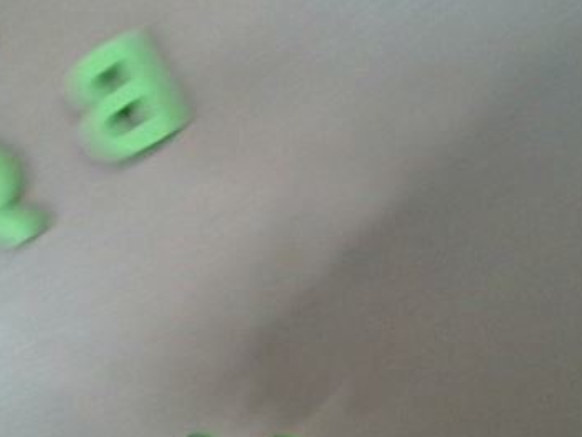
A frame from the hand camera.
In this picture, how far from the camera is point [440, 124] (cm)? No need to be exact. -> 20
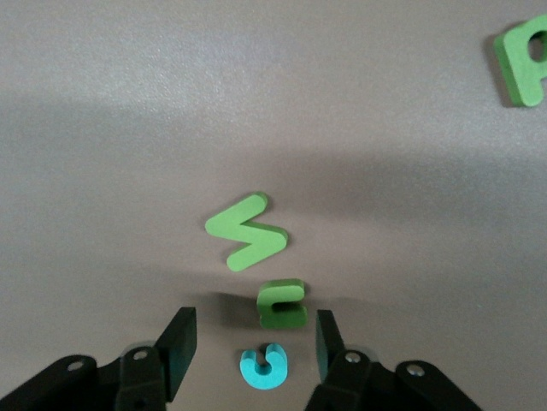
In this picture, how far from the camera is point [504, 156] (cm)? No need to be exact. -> 15
